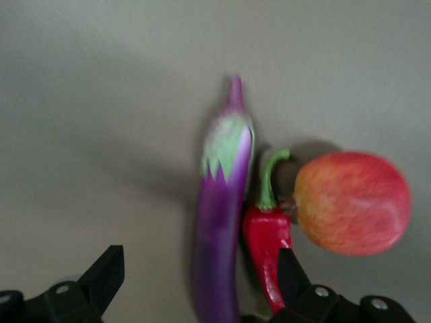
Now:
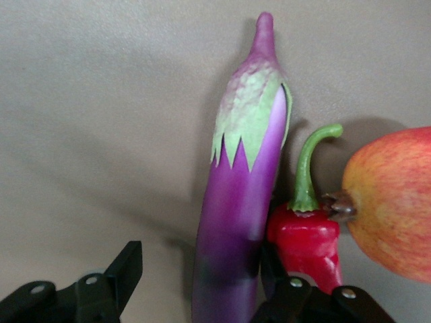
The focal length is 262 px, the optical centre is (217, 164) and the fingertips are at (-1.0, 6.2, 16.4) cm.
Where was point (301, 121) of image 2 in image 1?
[265, 145]
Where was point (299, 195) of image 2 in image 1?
[263, 198]
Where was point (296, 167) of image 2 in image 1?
[262, 178]
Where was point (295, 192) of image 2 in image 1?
[261, 196]
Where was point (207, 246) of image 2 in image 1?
[198, 233]
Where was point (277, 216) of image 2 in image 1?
[248, 213]
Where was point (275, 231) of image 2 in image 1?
[247, 223]
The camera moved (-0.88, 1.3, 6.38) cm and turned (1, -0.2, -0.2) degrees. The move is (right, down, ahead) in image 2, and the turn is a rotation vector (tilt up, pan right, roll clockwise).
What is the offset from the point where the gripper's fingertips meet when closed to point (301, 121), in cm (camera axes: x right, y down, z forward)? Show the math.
Same point in image 1: (265, 145)
Lens distortion: small
Without the rotation = (265, 145) rotated by (-1, 0.2, 0.2) degrees = (266, 150)
Disparity in x = 266 - 301 = -35 px
Pixels from centre = 266 - 217 = 49 px
Depth = (focal length · move right - pixels from centre · move ahead) / disparity = (262 · (-0.88) - 49 · 6.38) / (-35) = (-230.56 - 312.62) / (-35) = -543.18 / (-35) = 15.5 cm
Right of the camera = (x - centre x) · depth / focal length = (301 - 217) · 15.5 / 262 = 5.0 cm
Down from the camera = (y - centre y) · depth / focal length = (121 - 164) · 15.5 / 262 = -2.5 cm
From the fingertips = (right, down, depth) - fingertips = (5.0, -2.5, 15.5) - (-1.0, 6.2, 16.4) = (6.0, -8.7, -0.9) cm
Between the fingers? no
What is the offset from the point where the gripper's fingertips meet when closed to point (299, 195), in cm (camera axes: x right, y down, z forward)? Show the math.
Same point in image 1: (263, 198)
Lens distortion: small
Without the rotation = (263, 198) rotated by (-1, 0.2, 0.2) degrees = (264, 203)
Disparity in x = 264 - 299 = -35 px
Pixels from centre = 264 - 217 = 47 px
Depth = (focal length · move right - pixels from centre · move ahead) / disparity = (262 · (-0.88) - 47 · 6.38) / (-35) = (-230.56 - 299.86) / (-35) = -530.42 / (-35) = 15.2 cm
Right of the camera = (x - centre x) · depth / focal length = (299 - 217) · 15.2 / 262 = 4.8 cm
Down from the camera = (y - centre y) · depth / focal length = (195 - 164) · 15.2 / 262 = 1.8 cm
From the fingertips = (right, down, depth) - fingertips = (4.8, 1.8, 15.2) - (-1.0, 6.2, 16.4) = (5.8, -4.4, -1.2) cm
Between the fingers? no
